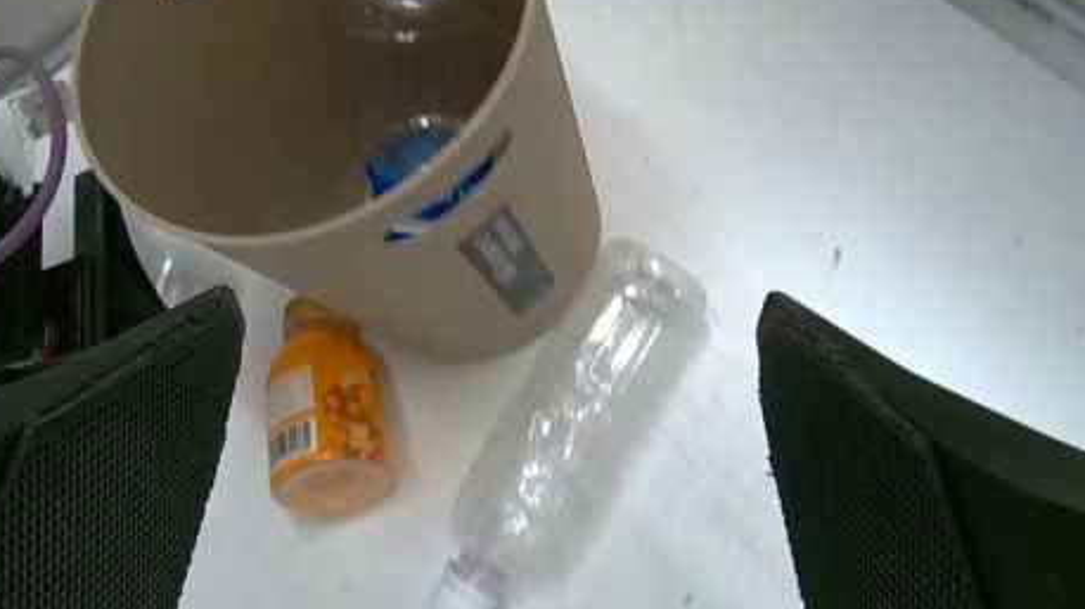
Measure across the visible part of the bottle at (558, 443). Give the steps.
Actual span ≈ 7.4 cm
Opposite edges: (506, 412), (620, 480)
Span in pixels = sqrt((620 - 506)^2 + (480 - 412)^2) = 133 px
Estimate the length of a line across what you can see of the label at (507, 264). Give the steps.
Actual span ≈ 2.6 cm
Opposite edges: (488, 281), (531, 244)
Span in pixels = sqrt((531 - 488)^2 + (281 - 244)^2) = 57 px
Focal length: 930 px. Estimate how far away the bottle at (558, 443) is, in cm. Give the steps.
Depth = focal length * actual span / span in pixels = 930 * 7.4 / 133 = 51.7 cm
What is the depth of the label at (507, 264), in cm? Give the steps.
Depth = focal length * actual span / span in pixels = 930 * 2.6 / 57 = 42.4 cm
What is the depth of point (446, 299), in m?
0.426
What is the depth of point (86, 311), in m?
0.462
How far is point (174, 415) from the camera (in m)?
0.122
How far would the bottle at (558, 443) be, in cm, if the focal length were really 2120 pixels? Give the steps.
Depth = focal length * actual span / span in pixels = 2120 * 7.4 / 133 = 118.0 cm
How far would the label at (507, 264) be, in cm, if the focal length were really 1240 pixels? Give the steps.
Depth = focal length * actual span / span in pixels = 1240 * 2.6 / 57 = 56.6 cm
